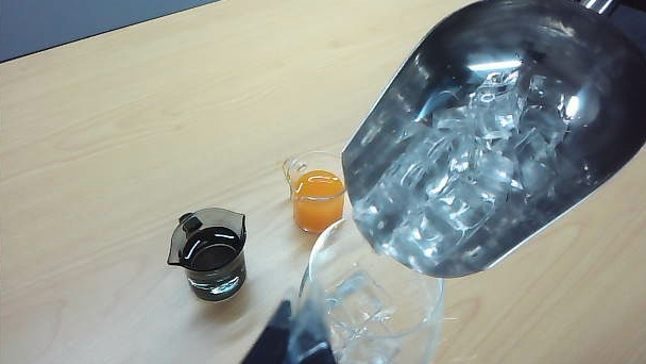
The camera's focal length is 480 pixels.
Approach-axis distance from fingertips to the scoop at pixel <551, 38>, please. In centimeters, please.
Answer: About 18.4 cm
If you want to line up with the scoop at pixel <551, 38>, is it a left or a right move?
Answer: Right
